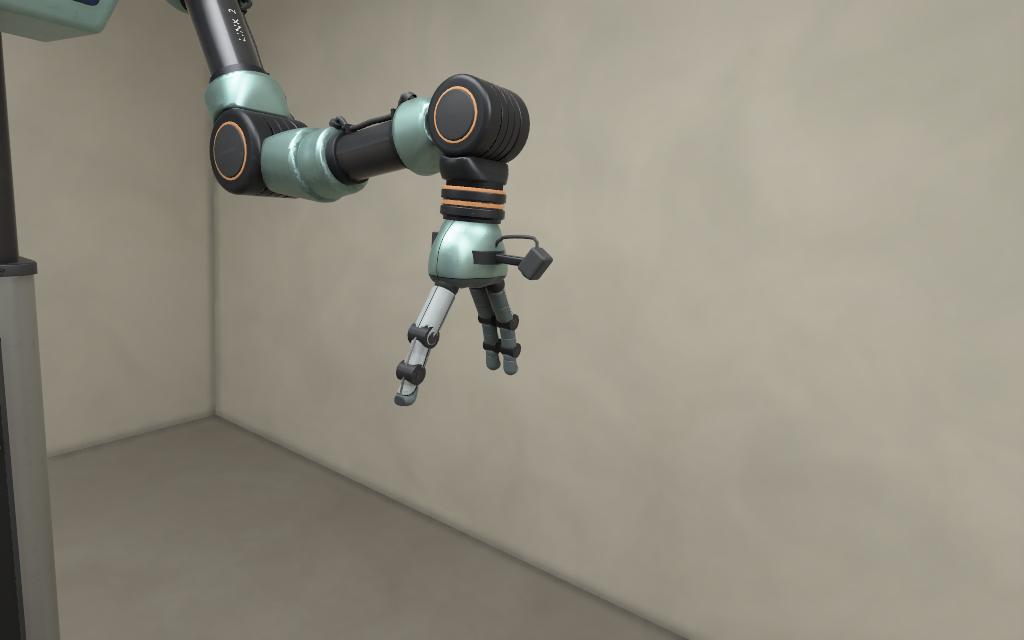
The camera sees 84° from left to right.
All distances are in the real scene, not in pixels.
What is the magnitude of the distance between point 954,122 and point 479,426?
1.423 m

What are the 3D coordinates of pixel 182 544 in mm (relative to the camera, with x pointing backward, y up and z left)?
(-1744, -685, 1006)

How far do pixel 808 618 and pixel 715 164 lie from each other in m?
1.112

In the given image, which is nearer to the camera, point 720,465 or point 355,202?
point 720,465

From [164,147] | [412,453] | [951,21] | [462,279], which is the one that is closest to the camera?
[462,279]

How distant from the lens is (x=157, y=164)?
7.601ft

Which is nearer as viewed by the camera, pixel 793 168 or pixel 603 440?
pixel 793 168

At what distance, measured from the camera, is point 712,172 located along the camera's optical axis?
1.375 m

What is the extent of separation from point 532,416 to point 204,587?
102.3 centimetres

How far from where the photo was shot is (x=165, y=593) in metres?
1.534

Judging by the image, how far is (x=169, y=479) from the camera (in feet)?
6.919

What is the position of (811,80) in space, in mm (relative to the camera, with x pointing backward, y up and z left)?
(-1242, 520, -651)

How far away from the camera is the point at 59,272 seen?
2.107m

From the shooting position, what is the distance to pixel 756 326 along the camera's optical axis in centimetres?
136.1

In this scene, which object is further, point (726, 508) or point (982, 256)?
point (726, 508)

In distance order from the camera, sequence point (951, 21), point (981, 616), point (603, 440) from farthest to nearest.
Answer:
point (603, 440)
point (981, 616)
point (951, 21)

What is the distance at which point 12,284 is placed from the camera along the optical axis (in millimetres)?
736

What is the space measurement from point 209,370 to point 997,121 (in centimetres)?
288.0

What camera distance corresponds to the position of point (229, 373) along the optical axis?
262.3 centimetres

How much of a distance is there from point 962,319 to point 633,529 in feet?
3.053

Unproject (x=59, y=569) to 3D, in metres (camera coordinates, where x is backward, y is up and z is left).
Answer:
(-1.587, -0.693, 1.257)

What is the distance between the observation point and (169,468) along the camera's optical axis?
2188 mm

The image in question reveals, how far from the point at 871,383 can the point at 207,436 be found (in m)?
2.476
